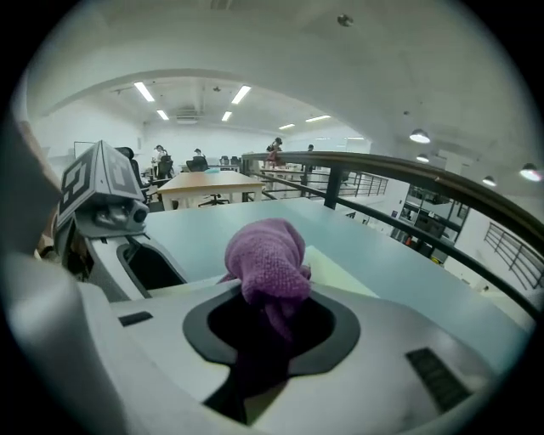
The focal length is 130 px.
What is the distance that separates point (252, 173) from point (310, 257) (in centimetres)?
177.2

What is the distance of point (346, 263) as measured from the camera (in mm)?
236

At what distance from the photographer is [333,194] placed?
0.638 m

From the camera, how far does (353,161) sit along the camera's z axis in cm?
48.7

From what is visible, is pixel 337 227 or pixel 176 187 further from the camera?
pixel 176 187

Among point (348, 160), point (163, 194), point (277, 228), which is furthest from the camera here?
point (163, 194)

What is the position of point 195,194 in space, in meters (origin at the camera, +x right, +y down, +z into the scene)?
(-0.533, -0.146, 0.809)

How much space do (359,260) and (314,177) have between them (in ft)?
12.488

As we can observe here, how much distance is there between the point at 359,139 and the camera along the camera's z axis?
11.801 feet

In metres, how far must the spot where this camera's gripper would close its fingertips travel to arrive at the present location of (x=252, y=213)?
0.336

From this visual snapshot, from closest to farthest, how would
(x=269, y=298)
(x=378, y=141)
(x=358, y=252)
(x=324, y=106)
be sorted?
(x=269, y=298) → (x=358, y=252) → (x=324, y=106) → (x=378, y=141)

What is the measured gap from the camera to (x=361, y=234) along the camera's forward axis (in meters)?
0.350

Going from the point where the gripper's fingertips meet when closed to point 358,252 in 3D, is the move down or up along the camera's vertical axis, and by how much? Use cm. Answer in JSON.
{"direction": "down", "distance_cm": 3.8}

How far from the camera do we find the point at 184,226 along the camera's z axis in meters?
0.316

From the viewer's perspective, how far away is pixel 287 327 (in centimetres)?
7.1

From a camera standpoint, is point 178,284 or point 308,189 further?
point 308,189

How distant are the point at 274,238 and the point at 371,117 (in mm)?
4157

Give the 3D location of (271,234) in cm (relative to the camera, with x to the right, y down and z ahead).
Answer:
(0.0, 1.5, 9.5)

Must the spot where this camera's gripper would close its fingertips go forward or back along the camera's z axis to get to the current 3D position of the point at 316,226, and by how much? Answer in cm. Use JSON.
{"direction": "forward", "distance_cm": 27.8}

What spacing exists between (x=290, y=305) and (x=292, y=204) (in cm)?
50.6

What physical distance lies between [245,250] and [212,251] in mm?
201

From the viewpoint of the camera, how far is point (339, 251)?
0.276 meters

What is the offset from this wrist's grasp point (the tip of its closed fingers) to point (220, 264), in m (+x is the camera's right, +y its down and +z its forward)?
(-0.085, 0.037, 0.108)

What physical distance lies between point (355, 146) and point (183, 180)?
5164mm

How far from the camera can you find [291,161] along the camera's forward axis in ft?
2.928

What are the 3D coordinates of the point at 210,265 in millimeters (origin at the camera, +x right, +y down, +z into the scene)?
(-110, 91, 208)
